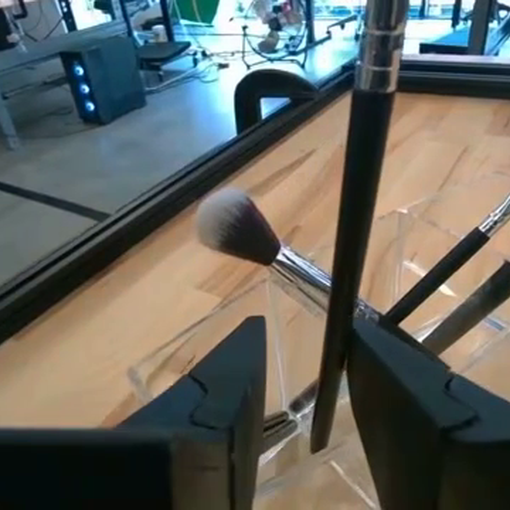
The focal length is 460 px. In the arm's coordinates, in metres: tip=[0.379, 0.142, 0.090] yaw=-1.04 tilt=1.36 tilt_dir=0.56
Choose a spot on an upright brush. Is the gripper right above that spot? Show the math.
Upright brush: at (356, 213)
Spot straight below the gripper: below the image
Gap right in the image ≈ 0.011 m
Gap up in the image ≈ -0.010 m (as if seen from straight overhead; perspective puts the point's pixel above the landing spot)
Image right, in the arm's axes = (cos(yaw), sin(yaw)) = (cos(-1.04), sin(-1.04)) = (0.506, -0.862)
Image up, in the arm's axes = (-sin(yaw), cos(yaw)) = (0.862, 0.506)
Move = gap right × image right + gap up × image up = 0.011 × (0.506, -0.862) + (-0.010) × (0.862, 0.506) = (-0.003, -0.015) m
Goal = tip + move = (0.379, 0.142) + (-0.003, -0.015) = (0.376, 0.127) m
Length of the move = √((-0.003)² + (-0.015)²) = 0.015 m
Lined up (within 0.02 m)? 0.015 < 0.02, so yes
